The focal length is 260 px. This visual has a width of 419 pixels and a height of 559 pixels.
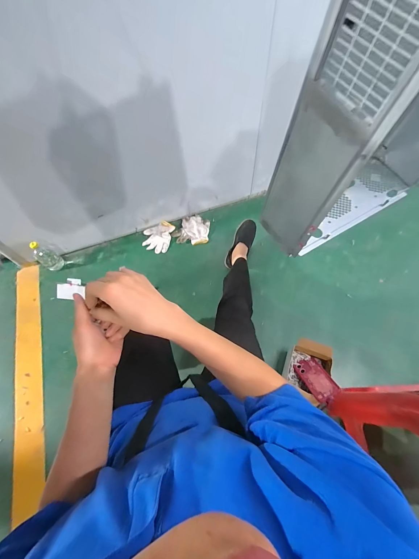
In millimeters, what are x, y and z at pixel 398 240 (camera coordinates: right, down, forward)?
(916, -187, 1241)

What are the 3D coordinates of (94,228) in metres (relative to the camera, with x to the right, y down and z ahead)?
(-0.546, -0.244, 1.216)

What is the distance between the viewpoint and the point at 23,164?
2.721 ft

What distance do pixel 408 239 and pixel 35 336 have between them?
1.758 metres

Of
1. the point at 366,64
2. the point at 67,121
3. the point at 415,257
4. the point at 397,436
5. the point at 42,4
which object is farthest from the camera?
the point at 415,257

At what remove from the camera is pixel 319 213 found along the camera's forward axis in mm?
347

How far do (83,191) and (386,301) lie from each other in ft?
4.428

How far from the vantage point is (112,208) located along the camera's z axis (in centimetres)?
116.0

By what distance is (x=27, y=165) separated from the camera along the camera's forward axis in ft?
2.759

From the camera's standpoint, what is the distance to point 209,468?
24.9 cm

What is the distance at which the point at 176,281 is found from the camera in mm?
1193

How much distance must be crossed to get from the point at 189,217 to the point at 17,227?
0.737 metres

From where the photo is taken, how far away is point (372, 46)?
0.209 m

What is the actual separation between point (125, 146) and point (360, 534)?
1122mm

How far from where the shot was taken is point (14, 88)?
2.155ft

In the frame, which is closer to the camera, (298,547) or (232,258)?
(298,547)

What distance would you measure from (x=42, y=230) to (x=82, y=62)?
653mm

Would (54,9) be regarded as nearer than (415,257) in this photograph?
Yes

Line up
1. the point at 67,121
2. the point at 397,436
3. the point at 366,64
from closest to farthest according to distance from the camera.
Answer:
the point at 366,64 < the point at 67,121 < the point at 397,436

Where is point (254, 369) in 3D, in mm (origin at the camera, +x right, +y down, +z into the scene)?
(66, 130, 370)

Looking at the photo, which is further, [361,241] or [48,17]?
[361,241]

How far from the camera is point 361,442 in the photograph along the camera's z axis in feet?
2.458

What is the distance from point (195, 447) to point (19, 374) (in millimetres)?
1040
